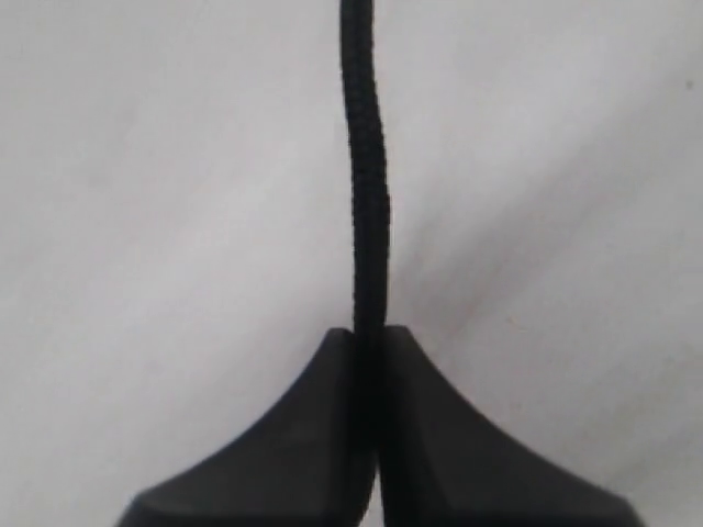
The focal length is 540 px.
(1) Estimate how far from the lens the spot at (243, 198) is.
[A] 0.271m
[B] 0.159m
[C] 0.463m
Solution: [B] 0.159m
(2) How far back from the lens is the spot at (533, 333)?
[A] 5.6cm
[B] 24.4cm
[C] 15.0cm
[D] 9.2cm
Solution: [C] 15.0cm
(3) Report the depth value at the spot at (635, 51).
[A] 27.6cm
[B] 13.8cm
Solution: [B] 13.8cm
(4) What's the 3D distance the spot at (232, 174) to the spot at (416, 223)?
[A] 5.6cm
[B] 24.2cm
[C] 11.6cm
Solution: [A] 5.6cm
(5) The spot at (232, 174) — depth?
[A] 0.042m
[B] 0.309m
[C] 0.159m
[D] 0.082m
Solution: [C] 0.159m
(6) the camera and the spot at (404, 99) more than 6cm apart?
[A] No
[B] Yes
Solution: [B] Yes
